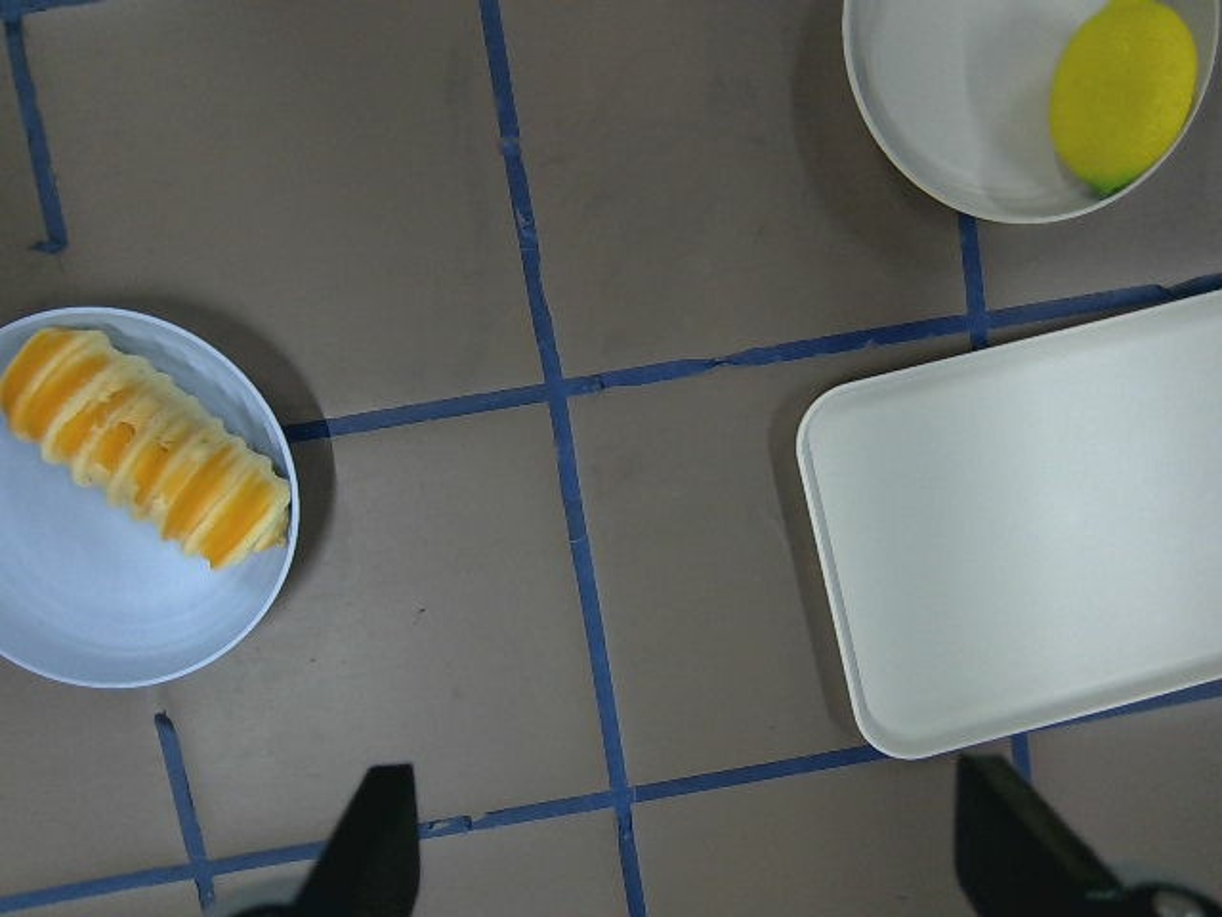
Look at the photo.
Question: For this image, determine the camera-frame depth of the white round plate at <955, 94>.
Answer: 18.6 in

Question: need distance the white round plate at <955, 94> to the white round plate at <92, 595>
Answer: 21.3 in

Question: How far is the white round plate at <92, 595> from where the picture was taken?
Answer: 19.0 in

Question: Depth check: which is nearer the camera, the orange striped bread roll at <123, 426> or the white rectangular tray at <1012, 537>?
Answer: the orange striped bread roll

